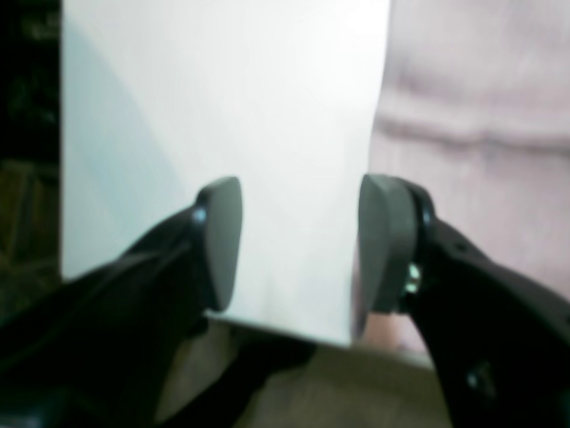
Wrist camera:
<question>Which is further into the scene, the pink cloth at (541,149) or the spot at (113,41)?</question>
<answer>Farther: the spot at (113,41)</answer>
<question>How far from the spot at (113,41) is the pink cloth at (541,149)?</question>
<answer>They're about 11.5 inches apart.</answer>
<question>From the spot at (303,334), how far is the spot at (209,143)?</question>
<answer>It comes to 5.6 inches.</answer>
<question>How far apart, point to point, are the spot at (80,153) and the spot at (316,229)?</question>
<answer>Roughly 7.9 inches in a straight line.</answer>
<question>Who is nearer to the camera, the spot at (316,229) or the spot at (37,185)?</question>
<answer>The spot at (316,229) is nearer.</answer>
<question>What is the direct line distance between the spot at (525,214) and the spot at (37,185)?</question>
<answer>Somewhere around 64.5 inches.</answer>
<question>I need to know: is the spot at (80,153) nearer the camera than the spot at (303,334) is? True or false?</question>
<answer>False</answer>
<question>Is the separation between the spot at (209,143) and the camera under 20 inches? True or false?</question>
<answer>True</answer>
